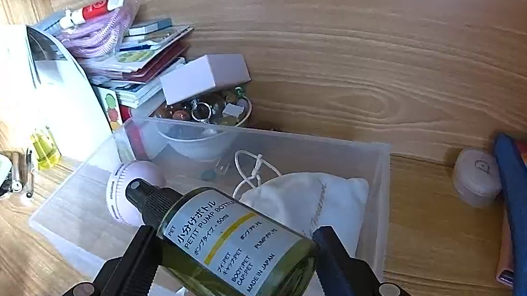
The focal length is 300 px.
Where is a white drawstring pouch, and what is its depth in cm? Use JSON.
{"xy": [304, 200], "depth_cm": 20.4}
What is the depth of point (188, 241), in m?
0.097
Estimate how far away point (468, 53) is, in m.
0.207
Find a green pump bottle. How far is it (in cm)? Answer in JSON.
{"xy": [245, 263], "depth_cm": 8.7}
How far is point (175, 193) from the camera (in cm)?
13.0
